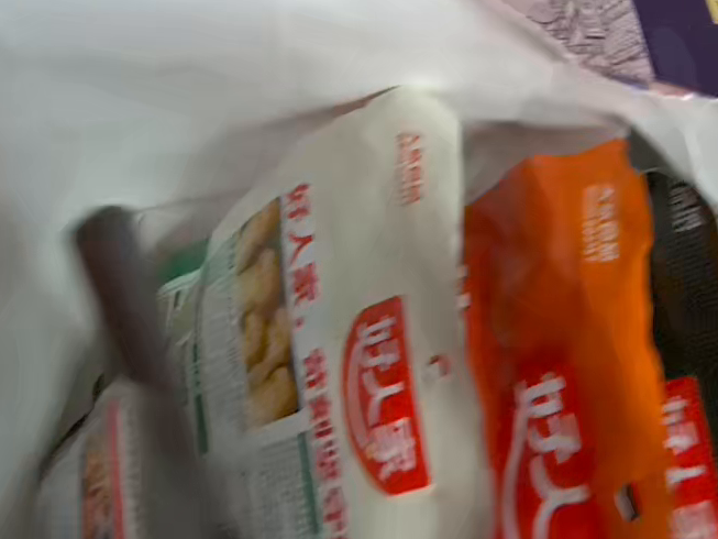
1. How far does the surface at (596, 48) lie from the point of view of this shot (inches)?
19.8 inches.
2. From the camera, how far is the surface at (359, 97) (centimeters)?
21.1 centimeters.
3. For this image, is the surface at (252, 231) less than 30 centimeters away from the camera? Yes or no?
Yes.
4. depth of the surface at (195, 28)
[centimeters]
19.2 centimeters.
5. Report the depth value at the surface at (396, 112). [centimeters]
19.0 centimeters.
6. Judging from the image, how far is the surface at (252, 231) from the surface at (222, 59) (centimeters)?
4.2 centimeters.
